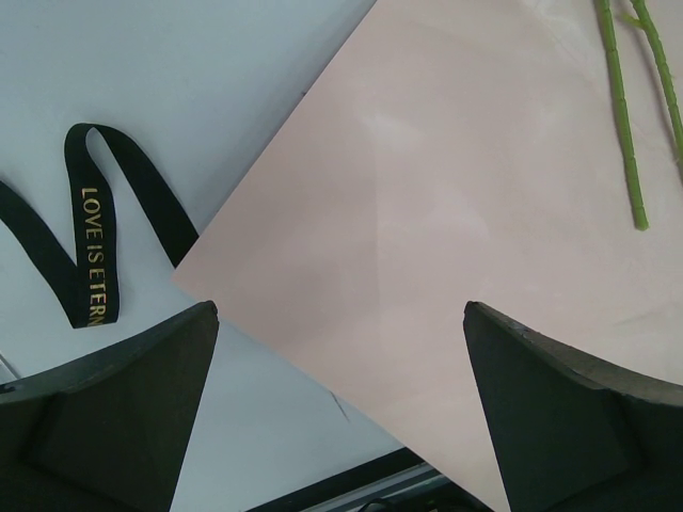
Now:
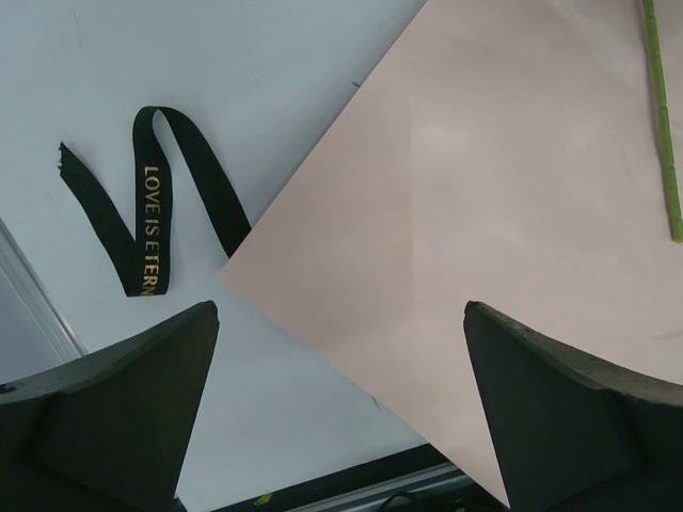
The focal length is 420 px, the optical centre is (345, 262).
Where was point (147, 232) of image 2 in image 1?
[90, 259]
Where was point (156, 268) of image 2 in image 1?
[103, 296]
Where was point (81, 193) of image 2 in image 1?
[11, 220]
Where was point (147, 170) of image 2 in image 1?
[85, 192]
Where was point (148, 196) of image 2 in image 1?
[88, 220]
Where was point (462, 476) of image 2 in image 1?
[435, 477]
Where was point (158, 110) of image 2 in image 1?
[92, 127]
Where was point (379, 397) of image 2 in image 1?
[348, 409]
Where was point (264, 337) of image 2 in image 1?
[226, 359]
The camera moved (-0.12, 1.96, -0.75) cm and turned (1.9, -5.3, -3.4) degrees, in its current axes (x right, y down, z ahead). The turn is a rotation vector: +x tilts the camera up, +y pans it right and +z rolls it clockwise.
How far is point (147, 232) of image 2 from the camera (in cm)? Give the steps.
In image 1: (90, 259)
Lens distortion: small
Without the rotation = (90, 259) rotated by (-1.9, 5.3, 3.4) degrees = (141, 259)
Shift in y = 259 - 232 = 27 px
Pixels from centre = 259 - 262 = -3 px
Depth = (focal length * move down - pixels from centre * move ahead) / shift = (420 * 1.96 - (-3) * (-0.75)) / 27 = (823.2 - 2.25) / 27 = 820.95 / 27 = 30.4 cm
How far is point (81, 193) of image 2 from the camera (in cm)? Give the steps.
In image 1: (11, 220)
Lens distortion: small
Without the rotation = (11, 220) rotated by (-1.9, 5.3, 3.4) degrees = (74, 219)
Shift in y = 219 - 193 = 26 px
Pixels from centre = 219 - 262 = -43 px
Depth = (focal length * move down - pixels from centre * move ahead) / shift = (420 * 1.96 - (-43) * (-0.75)) / 26 = (823.2 - 32.25) / 26 = 790.95 / 26 = 30.4 cm
